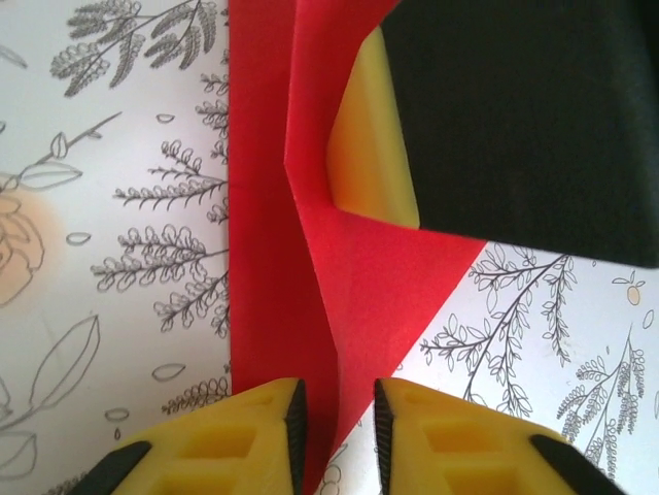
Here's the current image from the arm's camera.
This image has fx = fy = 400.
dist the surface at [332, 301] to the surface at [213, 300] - 3.1 cm
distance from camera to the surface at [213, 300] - 10.1 cm
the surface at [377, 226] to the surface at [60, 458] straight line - 9.3 cm
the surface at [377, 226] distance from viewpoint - 12.0 cm
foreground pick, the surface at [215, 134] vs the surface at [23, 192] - The surface at [23, 192]
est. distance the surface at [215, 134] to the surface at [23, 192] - 4.7 cm
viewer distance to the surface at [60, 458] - 8.2 cm
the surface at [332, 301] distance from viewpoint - 10.9 cm
